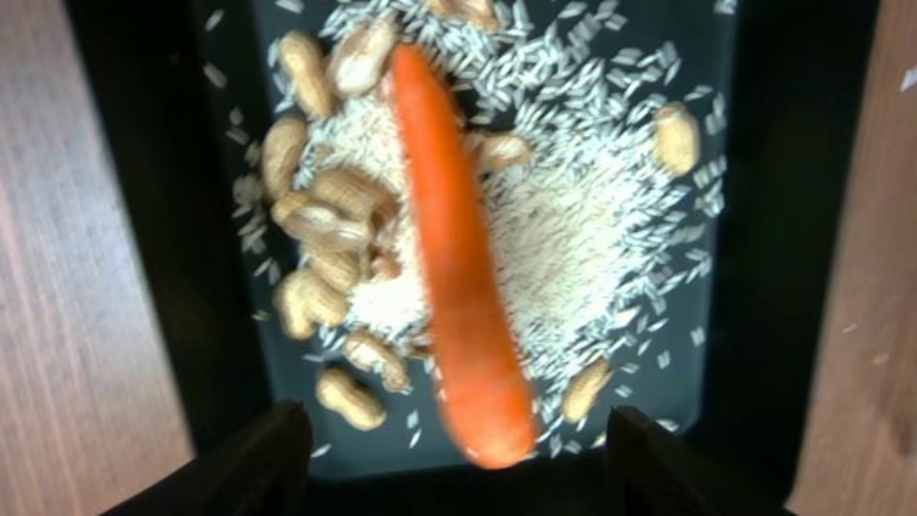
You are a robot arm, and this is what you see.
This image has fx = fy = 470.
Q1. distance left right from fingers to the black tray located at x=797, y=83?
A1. Right 3.8 in.

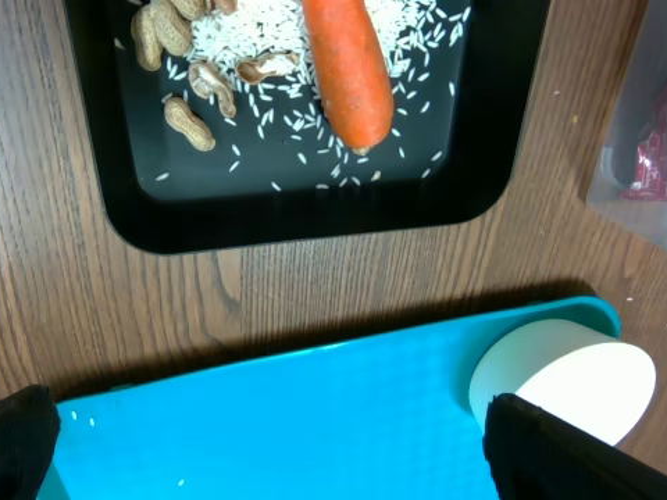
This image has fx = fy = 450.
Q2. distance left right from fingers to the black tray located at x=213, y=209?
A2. Left 1.2 in.

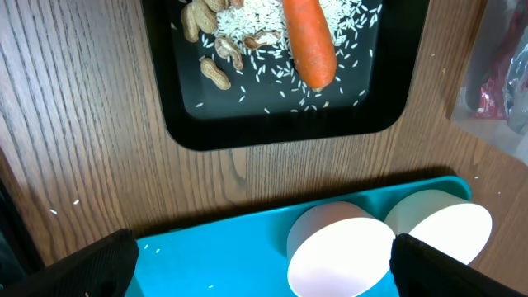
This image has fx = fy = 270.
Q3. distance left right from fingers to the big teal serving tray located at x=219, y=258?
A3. Left 2.0 in.

